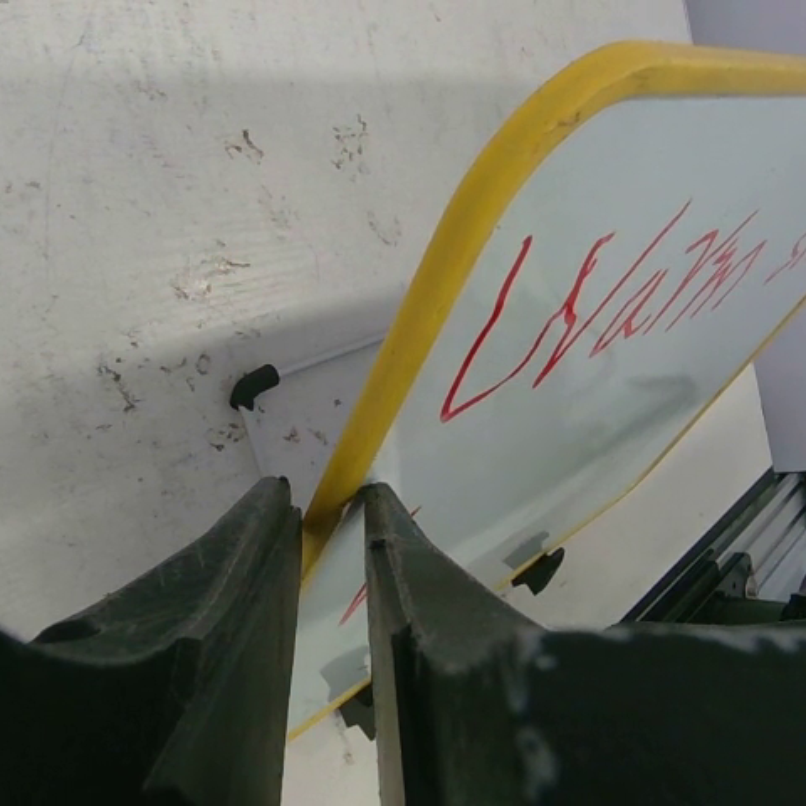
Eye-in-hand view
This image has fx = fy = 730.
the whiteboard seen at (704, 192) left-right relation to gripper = Right
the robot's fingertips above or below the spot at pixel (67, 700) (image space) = Above
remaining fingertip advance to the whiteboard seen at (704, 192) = 56mm
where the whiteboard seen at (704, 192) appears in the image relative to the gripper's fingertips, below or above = Above
